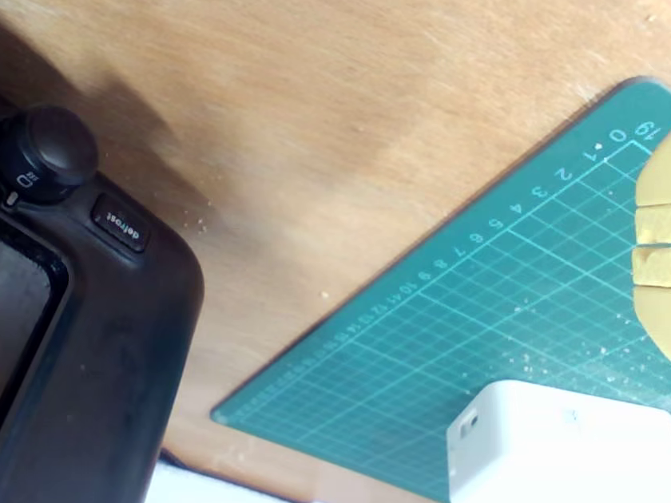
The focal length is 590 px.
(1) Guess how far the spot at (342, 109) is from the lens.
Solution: ~28.5 centimeters
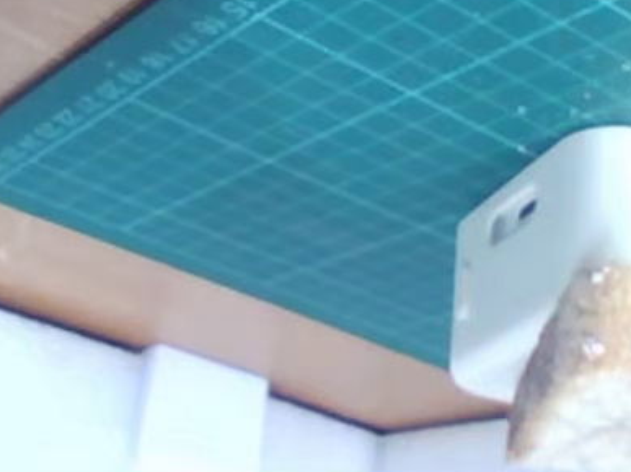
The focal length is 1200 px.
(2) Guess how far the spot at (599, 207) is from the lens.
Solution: ~38.3 centimeters
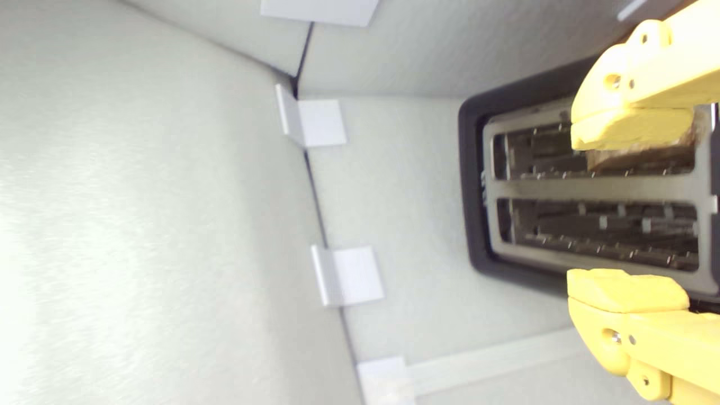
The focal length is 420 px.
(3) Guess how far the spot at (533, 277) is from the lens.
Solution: ~43.7 centimeters
